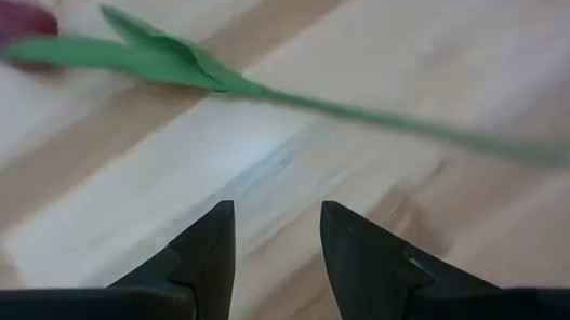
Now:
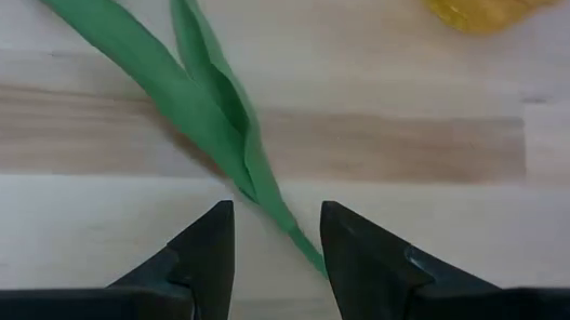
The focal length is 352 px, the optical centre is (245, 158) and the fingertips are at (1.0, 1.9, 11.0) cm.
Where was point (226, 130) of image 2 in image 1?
[182, 62]
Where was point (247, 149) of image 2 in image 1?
[202, 66]
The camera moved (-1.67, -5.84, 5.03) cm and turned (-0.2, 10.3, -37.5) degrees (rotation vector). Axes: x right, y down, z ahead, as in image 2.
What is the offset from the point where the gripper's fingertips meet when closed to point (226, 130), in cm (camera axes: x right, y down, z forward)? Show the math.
In image 1: (182, 62)
Lens distortion: small
Without the rotation = (182, 62) rotated by (0.2, -10.3, 37.5) degrees = (194, 18)
Shift in y = 18 - 130 = -112 px
Pixels from centre = 18 - 158 = -140 px
Depth = (focal length * move down - pixels from centre * move ahead) / shift = (352 * (-5.84) - (-140) * 5.03) / (-112) = (-2055.68 - (-704.2)) / (-112) = -1351.48 / (-112) = 12.1 cm
Right of the camera = (x - centre x) * depth / focal length = (226 - 245) * 12.1 / 352 = -0.7 cm
Down from the camera = (y - centre y) * depth / focal length = (130 - 158) * 12.1 / 352 = -1.0 cm
From the fingertips = (right, down, depth) - fingertips = (-0.7, -1.0, 12.1) - (1.0, 1.9, 11.0) = (-1.7, -2.9, 1.1) cm
Between the fingers? no
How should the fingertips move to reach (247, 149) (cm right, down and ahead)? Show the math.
In image 1: (202, 66)
Lens distortion: small
Without the rotation = (202, 66) rotated by (0.2, -10.3, 37.5) degrees = (208, 35)
Shift in y = 35 - 149 = -114 px
Pixels from centre = 35 - 158 = -123 px
Depth = (focal length * move down - pixels from centre * move ahead) / shift = (352 * (-5.84) - (-123) * 5.03) / (-114) = (-2055.68 - (-618.69)) / (-114) = -1436.99 / (-114) = 12.6 cm
Right of the camera = (x - centre x) * depth / focal length = (247 - 245) * 12.6 / 352 = 0.1 cm
Down from the camera = (y - centre y) * depth / focal length = (149 - 158) * 12.6 / 352 = -0.3 cm
From the fingertips = (right, down, depth) - fingertips = (0.1, -0.3, 12.6) - (1.0, 1.9, 11.0) = (-0.9, -2.2, 1.6) cm
Between the fingers? no
